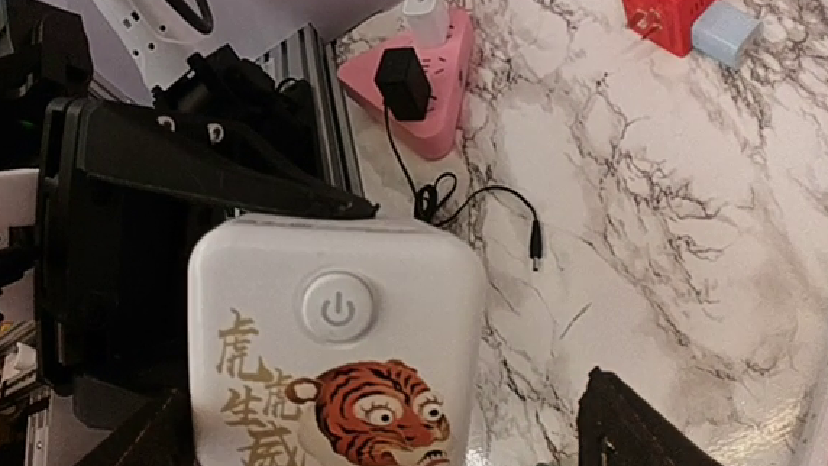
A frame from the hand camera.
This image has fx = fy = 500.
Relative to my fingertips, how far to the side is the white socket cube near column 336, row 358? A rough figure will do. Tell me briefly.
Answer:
8 mm to the left.
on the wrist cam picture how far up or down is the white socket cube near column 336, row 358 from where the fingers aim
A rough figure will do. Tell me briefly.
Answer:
18 mm up relative to the gripper axis.
